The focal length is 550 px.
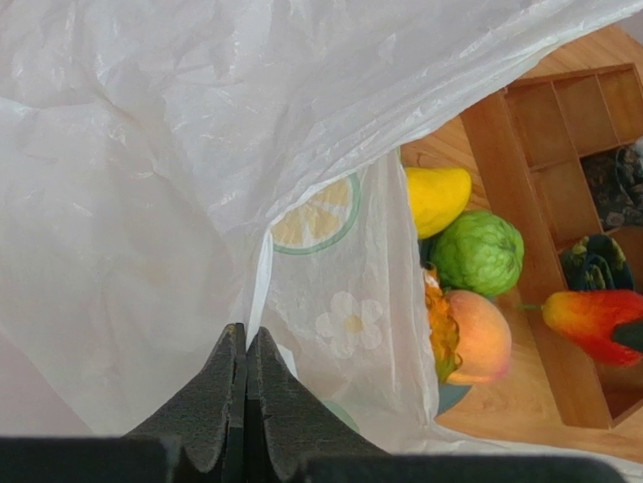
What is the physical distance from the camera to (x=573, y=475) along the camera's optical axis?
34 mm

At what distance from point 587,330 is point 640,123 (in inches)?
14.30

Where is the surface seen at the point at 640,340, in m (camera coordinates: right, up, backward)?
(0.233, -0.074, -0.430)

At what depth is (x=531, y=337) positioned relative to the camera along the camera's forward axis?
1.897 ft

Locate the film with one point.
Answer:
(83, 215)

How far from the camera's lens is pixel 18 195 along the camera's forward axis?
207 mm

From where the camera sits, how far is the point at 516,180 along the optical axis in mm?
556

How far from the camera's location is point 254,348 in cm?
12.5

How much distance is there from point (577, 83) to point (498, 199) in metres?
0.184

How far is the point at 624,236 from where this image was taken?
61.7cm

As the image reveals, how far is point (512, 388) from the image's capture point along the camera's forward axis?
548mm

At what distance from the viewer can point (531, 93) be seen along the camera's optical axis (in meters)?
0.611

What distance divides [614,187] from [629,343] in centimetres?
21.9

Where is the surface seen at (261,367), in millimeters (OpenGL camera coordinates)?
(-13, -26, -110)

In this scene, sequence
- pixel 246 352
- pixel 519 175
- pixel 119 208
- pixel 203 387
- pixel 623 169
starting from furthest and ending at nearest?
1. pixel 623 169
2. pixel 519 175
3. pixel 119 208
4. pixel 246 352
5. pixel 203 387

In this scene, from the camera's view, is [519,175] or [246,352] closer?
[246,352]

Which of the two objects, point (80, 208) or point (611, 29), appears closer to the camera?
point (80, 208)

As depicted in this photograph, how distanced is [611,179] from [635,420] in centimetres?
27.2
